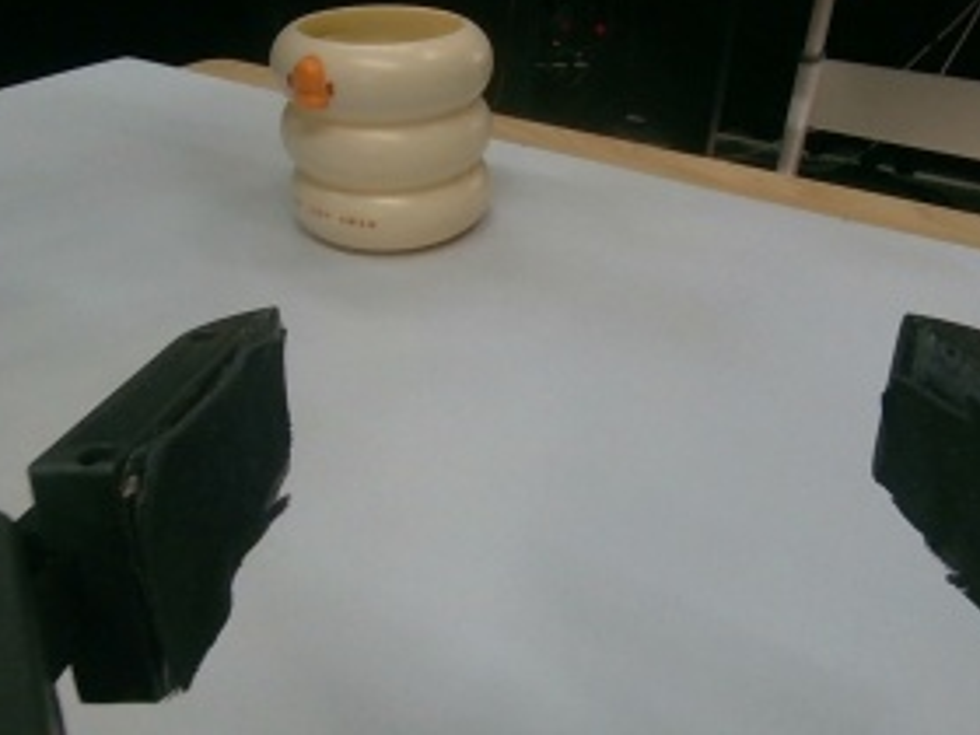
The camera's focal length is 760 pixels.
Tell me if the cream holder at (386, 64) would slide into a 56 millimetres opening without touching the sides.
A) Yes B) No
B
What depth does the camera see the cream holder at (386, 64) at?
A) 217 millimetres B) 319 millimetres C) 470 millimetres D) 148 millimetres
B
